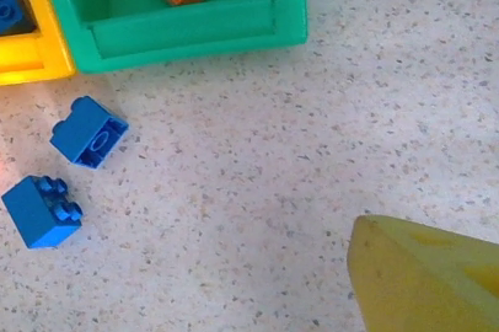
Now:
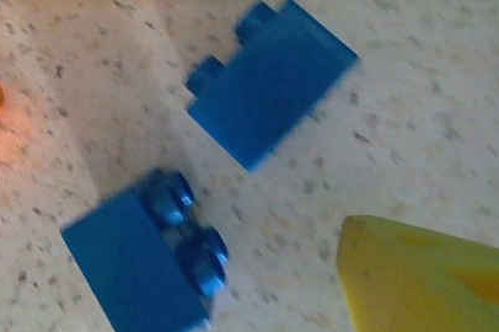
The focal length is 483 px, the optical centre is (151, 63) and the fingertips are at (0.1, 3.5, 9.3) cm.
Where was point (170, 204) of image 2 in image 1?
[46, 183]
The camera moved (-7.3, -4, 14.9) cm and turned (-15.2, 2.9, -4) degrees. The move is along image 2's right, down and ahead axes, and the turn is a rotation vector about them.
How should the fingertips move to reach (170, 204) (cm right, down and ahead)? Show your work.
Match in image 1: (46, 183)
Lens distortion: small
With the camera's turn undone = (46, 183) rotated by (15.2, -2.9, 4) degrees = (20, 45)
Shift in y = 45 - 204 = -159 px
Pixels from centre = 45 - 63 = -18 px
Depth = (focal length · move down - pixels from centre · move ahead) / shift = (483 · (-4) - (-18) · 14.9) / (-159) = (-1932 - (-268.2)) / (-159) = -1663.8 / (-159) = 10.5 cm
Right of the camera = (x - centre x) · depth / focal length = (170 - 151) · 10.5 / 483 = 0.4 cm
Down from the camera = (y - centre y) · depth / focal length = (204 - 63) · 10.5 / 483 = 3.1 cm
From the fingertips = (right, down, depth) - fingertips = (0.4, 3.1, 10.5) - (0.1, 3.5, 9.3) = (0.3, -0.4, 1.2) cm
If I closed now, would that point be between the fingertips? maybe
